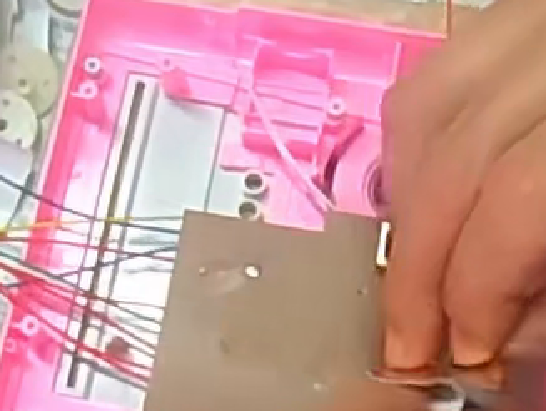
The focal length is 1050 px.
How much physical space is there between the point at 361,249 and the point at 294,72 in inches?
2.31

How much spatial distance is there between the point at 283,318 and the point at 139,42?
9.1 centimetres

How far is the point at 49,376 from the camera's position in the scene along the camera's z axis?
0.909 ft

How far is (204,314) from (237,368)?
17mm

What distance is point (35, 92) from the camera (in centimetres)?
33.0

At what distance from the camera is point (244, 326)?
0.278 m

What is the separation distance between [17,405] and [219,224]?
72mm

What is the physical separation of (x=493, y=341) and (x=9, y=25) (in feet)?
0.635

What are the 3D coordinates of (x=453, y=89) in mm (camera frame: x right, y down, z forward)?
(38, -24, 229)

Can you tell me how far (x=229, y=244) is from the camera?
11.13 inches

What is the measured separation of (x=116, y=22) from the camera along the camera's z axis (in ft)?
0.994

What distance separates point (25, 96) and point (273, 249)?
0.101m

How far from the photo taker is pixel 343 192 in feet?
0.976

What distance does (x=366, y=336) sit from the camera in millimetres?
276

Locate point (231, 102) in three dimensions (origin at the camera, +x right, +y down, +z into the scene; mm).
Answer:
(-12, -30, 305)

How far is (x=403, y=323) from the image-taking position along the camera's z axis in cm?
23.4

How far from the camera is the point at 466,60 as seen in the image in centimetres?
23.2

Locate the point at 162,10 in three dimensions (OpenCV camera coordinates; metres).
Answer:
(-0.031, -0.055, 0.300)
